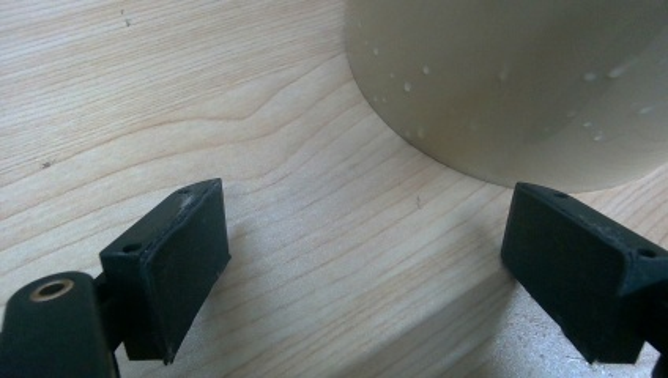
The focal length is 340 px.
does the surface at (27, 150) sit closer to the lens than the surface at (319, 304) does
Answer yes or no. -> no
does the surface at (594, 315) sit closer to the lens than the surface at (462, 262) does
Answer yes or no. -> yes
does the surface at (352, 361) sit closer to the lens than the surface at (604, 266) does
Answer yes or no. -> no
So is the surface at (232, 246) further from the camera than 20 cm, would you say? Answer yes or no. -> no
How far off is the surface at (352, 361) from the surface at (232, 246)? In centimeters, please. -> approx. 4.6 cm
How far apart, point to point, are the surface at (319, 304) and the surface at (462, 262)? In centimeters, please. -> approx. 4.3 cm
